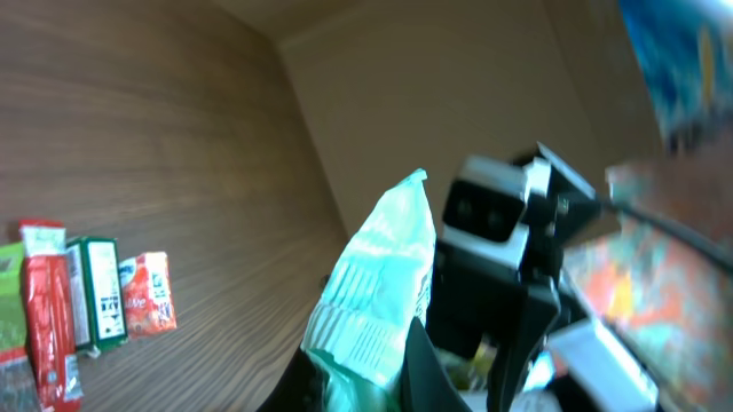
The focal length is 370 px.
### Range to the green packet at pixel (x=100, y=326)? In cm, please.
30.1

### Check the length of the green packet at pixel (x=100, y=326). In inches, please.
3.8

